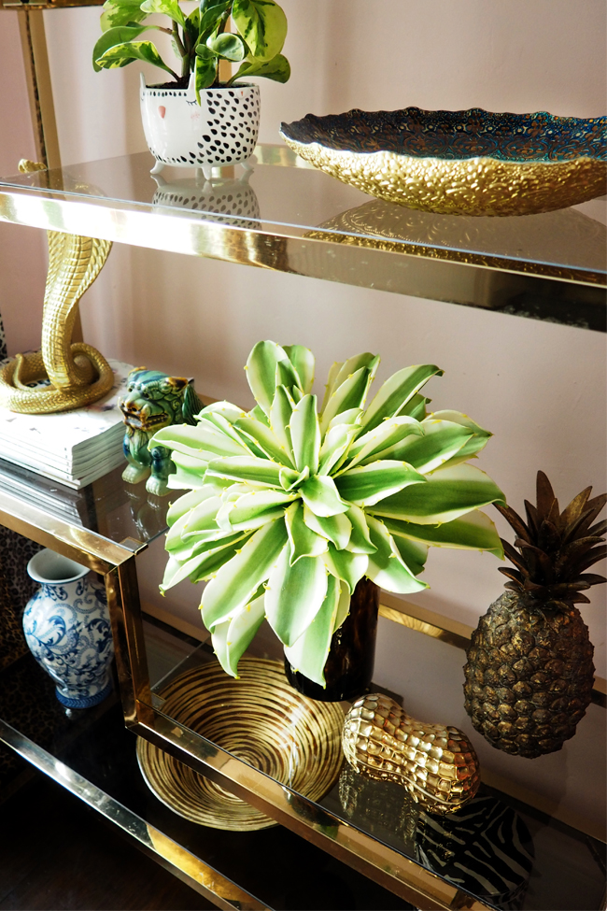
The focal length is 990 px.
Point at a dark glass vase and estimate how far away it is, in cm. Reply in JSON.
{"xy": [346, 651], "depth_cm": 111.7}
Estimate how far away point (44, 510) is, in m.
1.168
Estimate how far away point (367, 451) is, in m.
0.954
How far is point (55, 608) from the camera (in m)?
1.345
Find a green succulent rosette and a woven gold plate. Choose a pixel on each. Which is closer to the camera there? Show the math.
Green succulent rosette: at (317, 498), depth ≈ 92.4 cm
Woven gold plate: at (246, 736), depth ≈ 121.0 cm
Depths: 92.4 < 121.0
Closer: green succulent rosette
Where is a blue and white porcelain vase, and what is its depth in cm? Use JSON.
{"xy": [70, 630], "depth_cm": 135.0}
